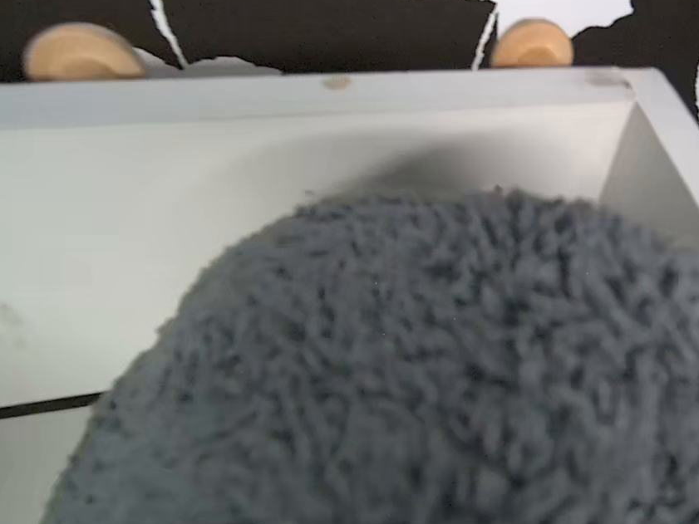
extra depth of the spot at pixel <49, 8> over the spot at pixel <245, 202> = 20.2 cm
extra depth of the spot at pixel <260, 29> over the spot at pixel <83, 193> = 21.5 cm
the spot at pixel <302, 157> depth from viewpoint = 11.6 cm
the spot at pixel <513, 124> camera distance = 11.0 cm
